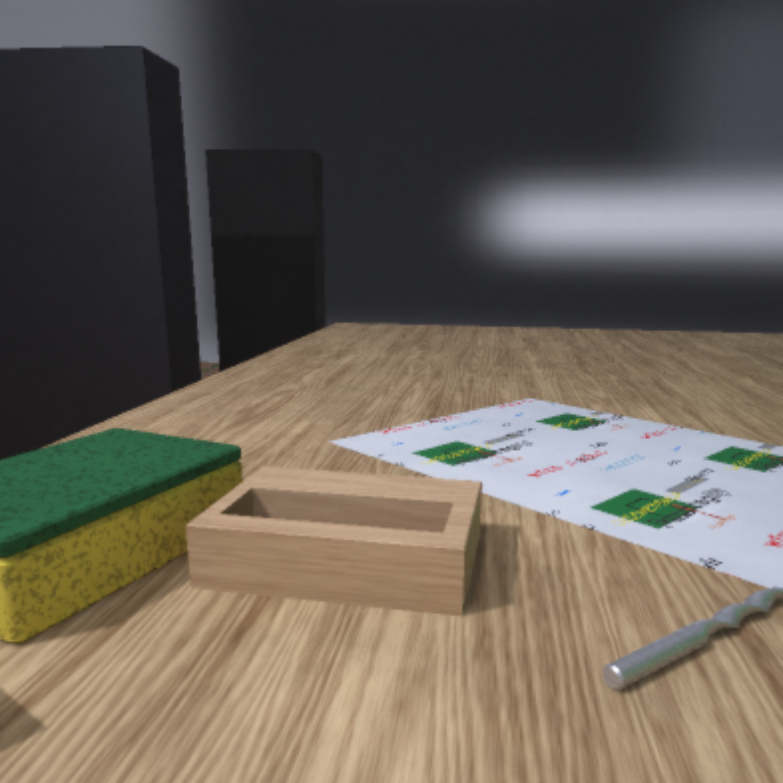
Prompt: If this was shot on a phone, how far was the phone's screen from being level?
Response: 79°

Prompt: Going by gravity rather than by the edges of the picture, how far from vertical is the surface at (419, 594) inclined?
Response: 0°

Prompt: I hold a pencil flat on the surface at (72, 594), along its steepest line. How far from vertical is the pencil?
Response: 0°

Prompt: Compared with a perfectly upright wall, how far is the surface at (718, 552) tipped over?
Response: 90°

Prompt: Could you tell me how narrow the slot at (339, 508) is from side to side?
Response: 2.9 cm

